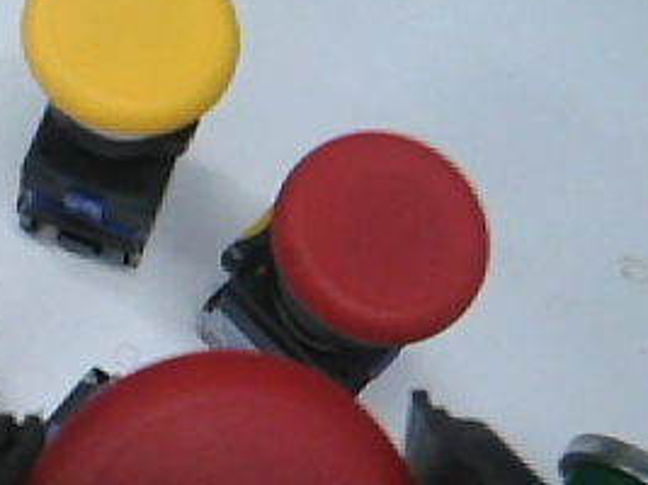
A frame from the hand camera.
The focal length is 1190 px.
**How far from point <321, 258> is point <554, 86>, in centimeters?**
Roughly 13.5 centimeters.

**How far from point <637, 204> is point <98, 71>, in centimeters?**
Roughly 15.9 centimeters.

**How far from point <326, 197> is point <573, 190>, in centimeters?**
Roughly 11.8 centimeters.

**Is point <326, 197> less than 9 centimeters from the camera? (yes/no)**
No.

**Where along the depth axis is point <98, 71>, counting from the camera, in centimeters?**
Roughly 20.3 centimeters.

